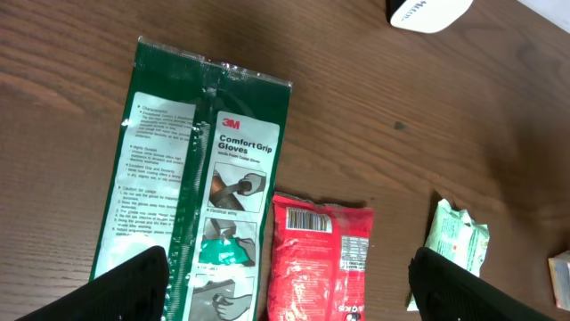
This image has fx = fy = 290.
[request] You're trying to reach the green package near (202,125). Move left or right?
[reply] left
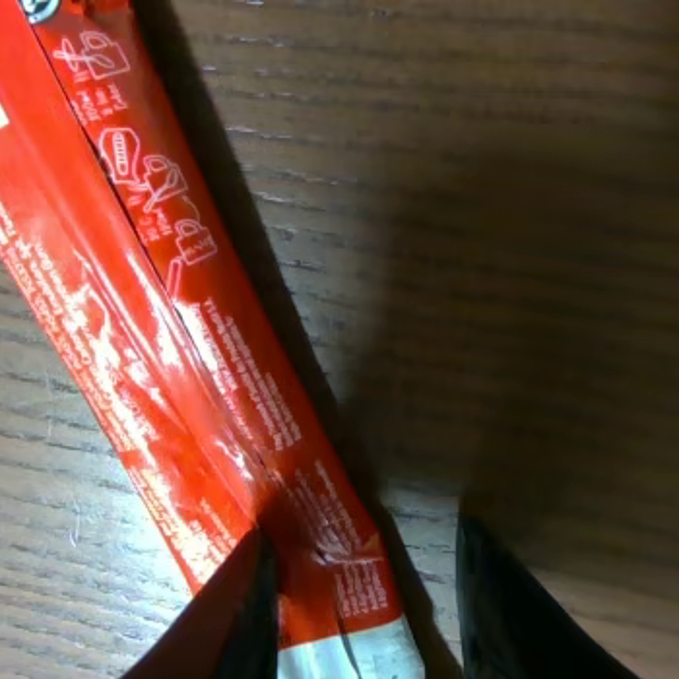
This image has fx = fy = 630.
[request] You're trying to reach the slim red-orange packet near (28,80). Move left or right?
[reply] left
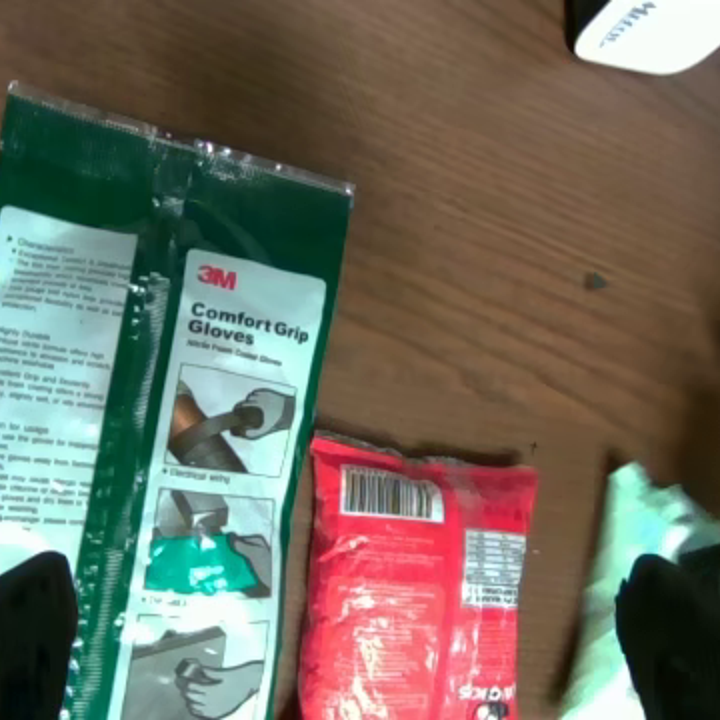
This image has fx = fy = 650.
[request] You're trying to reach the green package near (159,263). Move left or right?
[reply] left
